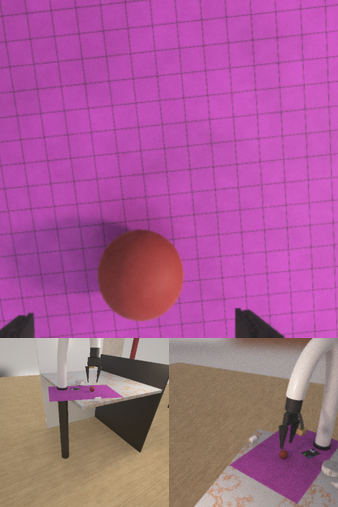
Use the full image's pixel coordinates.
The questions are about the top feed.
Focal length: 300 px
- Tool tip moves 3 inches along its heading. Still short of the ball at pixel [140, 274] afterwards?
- No
